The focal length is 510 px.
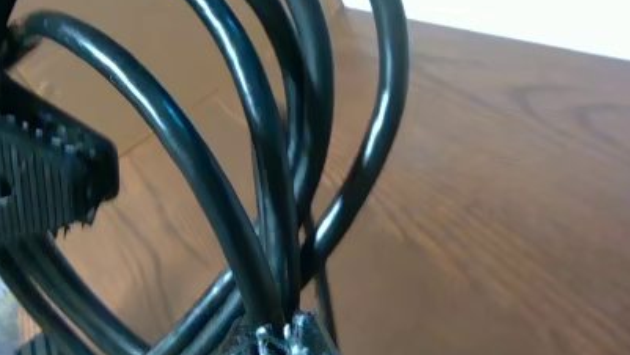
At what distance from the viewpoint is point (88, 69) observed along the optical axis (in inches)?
34.33

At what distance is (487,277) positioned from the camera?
480 mm

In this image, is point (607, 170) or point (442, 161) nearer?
point (607, 170)

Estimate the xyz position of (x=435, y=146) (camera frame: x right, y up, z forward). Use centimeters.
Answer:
(14.6, 3.7, 64.3)

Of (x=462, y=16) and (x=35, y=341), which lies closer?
(x=35, y=341)

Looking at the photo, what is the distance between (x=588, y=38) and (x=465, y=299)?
391 millimetres

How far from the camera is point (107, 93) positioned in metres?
0.91

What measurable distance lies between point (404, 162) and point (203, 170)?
56.1 centimetres

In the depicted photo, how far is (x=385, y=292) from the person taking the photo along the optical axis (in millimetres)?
506

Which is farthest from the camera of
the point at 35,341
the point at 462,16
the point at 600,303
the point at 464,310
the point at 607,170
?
the point at 462,16

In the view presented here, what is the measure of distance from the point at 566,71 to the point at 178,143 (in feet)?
2.20

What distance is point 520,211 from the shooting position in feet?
1.72

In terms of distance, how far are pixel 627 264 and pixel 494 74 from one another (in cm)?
34.0

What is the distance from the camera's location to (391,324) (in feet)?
1.56

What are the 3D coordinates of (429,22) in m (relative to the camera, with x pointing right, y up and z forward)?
(0.191, 0.261, 0.887)

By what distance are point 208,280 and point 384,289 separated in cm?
22.4

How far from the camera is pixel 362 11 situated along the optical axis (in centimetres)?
102.9

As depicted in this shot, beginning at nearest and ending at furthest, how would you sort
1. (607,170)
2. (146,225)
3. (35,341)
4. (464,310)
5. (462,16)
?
(464,310)
(607,170)
(35,341)
(146,225)
(462,16)

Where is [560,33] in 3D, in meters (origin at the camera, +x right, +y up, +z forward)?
(0.313, 0.185, 0.690)

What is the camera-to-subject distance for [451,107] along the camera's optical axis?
0.69 m

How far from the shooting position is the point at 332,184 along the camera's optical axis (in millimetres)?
658

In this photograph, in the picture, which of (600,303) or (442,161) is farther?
(442,161)

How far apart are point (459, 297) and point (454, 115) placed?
28.0 cm
